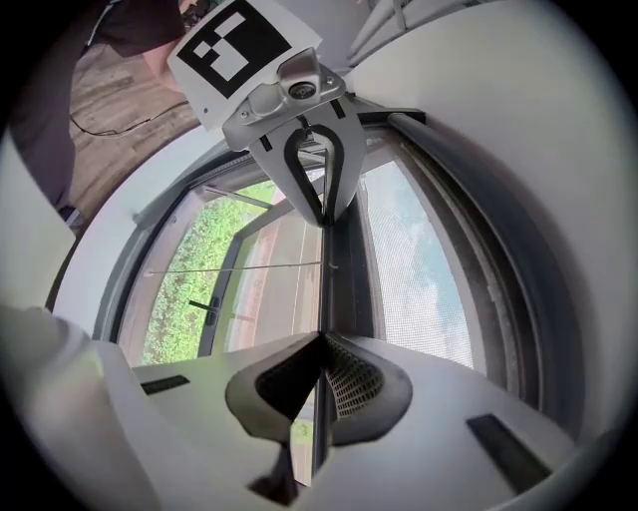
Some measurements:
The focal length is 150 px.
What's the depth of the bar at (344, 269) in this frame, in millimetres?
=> Its depth is about 127 mm.
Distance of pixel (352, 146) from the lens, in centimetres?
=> It's about 10.9 cm away.
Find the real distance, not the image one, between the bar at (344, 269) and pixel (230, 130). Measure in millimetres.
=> That's roughly 155 mm.
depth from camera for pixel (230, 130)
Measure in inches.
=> Estimated at 3.7 in.
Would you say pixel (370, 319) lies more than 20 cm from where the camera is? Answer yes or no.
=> No
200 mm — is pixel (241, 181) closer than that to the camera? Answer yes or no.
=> No
